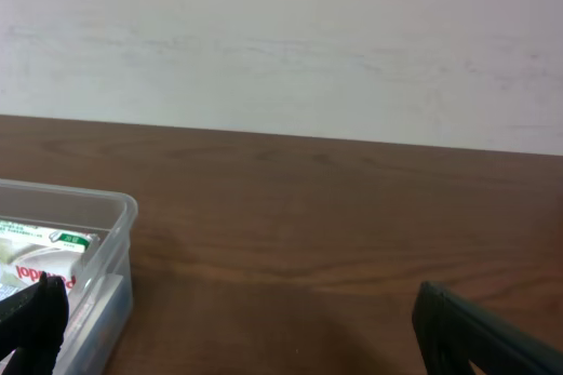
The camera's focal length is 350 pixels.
Input: Do we move right or left to line up with the white packet at [11, 240]?
Output: Left, I think.
Input: Approach-axis distance from fingertips to the white packet at [11, 240], please.
Output: I'd say 5.0 inches.
